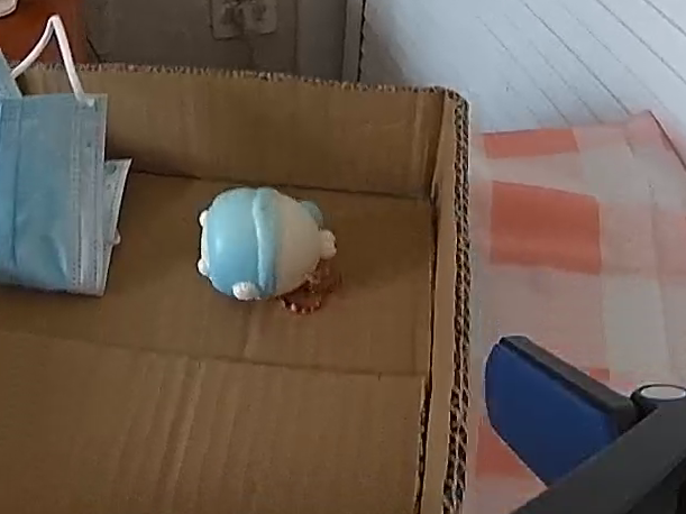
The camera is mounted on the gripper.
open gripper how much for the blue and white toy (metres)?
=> roughly 0.055m
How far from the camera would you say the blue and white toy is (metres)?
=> roughly 0.325m
